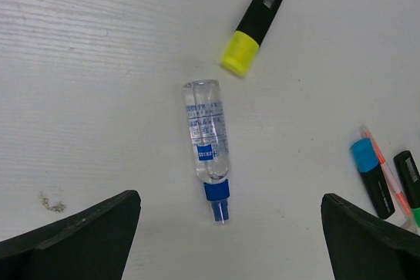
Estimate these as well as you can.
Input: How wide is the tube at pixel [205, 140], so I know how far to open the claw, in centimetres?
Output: Probably around 3.0 centimetres.
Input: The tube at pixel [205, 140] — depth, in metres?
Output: It's about 0.258 metres away.
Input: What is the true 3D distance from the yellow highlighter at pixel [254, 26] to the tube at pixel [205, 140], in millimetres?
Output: Approximately 116 millimetres.
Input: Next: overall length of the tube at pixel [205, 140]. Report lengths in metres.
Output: My estimate is 0.128 metres.
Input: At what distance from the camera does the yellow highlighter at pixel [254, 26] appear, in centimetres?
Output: 27.7 centimetres.
